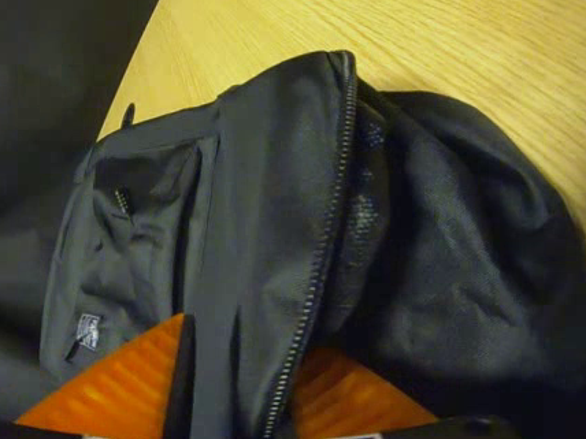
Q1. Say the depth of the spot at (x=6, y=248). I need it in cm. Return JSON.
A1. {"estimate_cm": 81.5}

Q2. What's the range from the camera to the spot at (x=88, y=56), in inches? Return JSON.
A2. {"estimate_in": 23.6}

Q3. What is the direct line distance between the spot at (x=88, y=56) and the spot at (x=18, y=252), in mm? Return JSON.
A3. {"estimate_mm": 531}

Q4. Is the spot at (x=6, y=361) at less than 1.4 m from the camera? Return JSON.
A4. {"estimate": true}

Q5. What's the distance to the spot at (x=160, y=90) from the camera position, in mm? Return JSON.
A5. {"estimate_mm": 505}

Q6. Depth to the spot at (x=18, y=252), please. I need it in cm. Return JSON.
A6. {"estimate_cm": 82.8}

